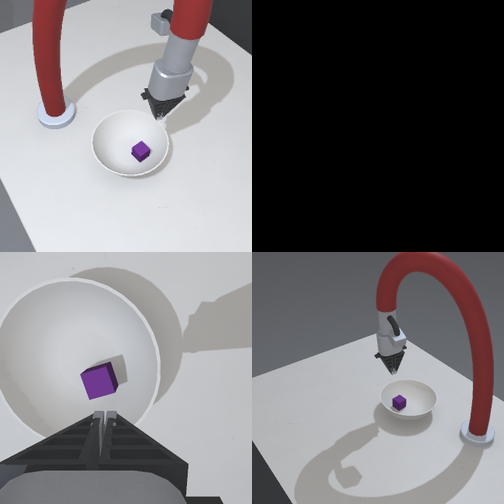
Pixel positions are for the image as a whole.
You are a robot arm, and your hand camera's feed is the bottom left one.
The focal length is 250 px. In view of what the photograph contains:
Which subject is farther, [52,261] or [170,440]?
[170,440]

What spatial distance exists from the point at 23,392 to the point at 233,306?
236mm

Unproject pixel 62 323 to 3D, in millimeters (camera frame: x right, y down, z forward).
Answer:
(-69, -58, 264)

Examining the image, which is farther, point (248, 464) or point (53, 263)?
point (248, 464)

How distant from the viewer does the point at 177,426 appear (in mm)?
288

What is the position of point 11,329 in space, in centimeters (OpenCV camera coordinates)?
(-11.2, -4.8, 23.8)

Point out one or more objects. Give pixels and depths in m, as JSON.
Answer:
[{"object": "block", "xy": [100, 381], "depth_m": 0.247}, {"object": "bowl", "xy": [68, 346], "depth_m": 0.274}]

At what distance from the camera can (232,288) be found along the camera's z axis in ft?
0.81

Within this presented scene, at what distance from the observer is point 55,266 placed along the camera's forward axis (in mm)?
259

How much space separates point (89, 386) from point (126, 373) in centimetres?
4.5

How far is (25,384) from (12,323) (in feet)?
0.21

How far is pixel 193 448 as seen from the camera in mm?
293

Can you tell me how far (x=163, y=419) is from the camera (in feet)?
0.94

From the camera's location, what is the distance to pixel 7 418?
12.11 inches

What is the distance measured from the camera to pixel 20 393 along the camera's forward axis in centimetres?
26.0

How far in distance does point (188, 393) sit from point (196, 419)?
3.3cm

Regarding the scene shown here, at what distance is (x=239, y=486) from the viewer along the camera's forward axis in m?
0.30
